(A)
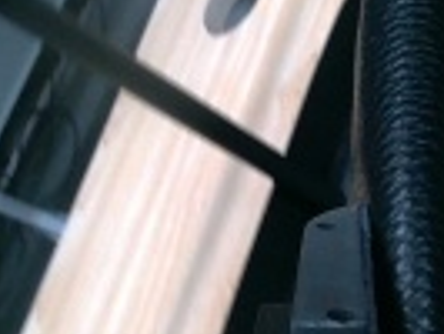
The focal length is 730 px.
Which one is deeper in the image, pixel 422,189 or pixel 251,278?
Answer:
pixel 251,278
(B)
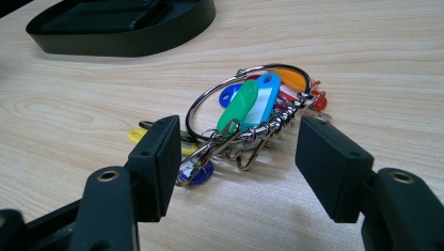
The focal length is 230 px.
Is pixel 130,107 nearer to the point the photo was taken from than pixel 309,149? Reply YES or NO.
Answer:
NO
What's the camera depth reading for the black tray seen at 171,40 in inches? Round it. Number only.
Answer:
10
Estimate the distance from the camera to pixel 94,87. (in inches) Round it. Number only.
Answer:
9
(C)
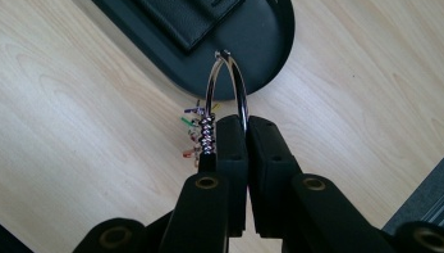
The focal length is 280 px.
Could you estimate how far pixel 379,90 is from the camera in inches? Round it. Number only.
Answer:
13
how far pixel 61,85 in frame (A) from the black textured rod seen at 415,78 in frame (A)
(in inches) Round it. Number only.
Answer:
62
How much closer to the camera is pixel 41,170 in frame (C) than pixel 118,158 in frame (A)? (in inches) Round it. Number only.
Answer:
7
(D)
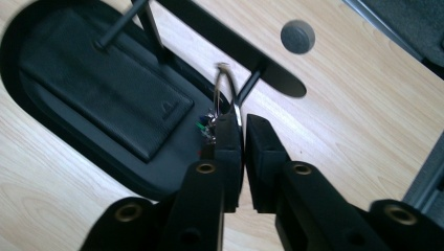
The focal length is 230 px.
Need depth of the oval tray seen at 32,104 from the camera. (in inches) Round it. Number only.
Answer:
11
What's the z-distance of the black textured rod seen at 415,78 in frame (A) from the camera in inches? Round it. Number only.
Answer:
4
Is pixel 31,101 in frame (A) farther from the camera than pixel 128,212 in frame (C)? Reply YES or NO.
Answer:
YES
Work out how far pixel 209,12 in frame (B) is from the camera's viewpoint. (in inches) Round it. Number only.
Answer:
11
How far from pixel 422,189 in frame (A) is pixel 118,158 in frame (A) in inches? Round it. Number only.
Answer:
15
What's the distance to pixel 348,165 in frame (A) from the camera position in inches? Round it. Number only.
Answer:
13
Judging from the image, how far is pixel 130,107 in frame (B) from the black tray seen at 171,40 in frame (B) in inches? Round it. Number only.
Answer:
4
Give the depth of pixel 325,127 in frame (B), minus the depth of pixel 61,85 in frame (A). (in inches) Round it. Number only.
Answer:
-61
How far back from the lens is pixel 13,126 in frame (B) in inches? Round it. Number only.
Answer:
9
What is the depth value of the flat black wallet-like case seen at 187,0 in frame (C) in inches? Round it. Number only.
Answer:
11
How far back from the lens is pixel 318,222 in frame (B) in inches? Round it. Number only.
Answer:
4
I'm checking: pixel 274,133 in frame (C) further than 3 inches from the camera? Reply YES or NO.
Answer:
YES
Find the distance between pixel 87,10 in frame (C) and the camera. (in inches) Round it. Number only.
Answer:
11
